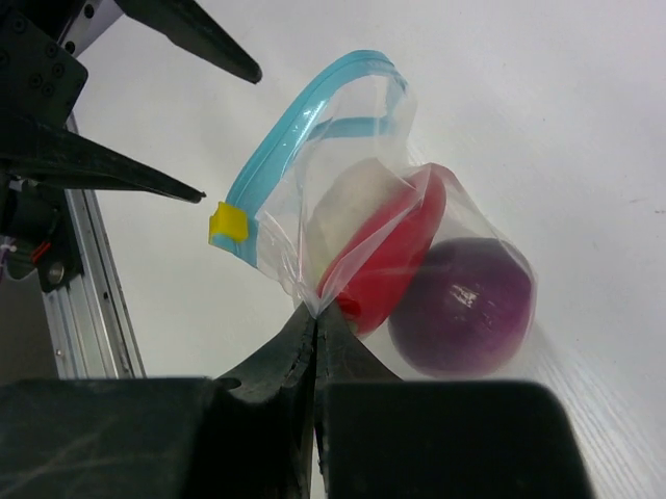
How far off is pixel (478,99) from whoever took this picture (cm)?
about 37.9 centimeters
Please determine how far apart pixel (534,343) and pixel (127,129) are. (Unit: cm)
about 56.2 centimeters
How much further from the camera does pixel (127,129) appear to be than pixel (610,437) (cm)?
about 27.7 centimeters
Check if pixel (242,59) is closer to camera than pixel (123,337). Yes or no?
yes
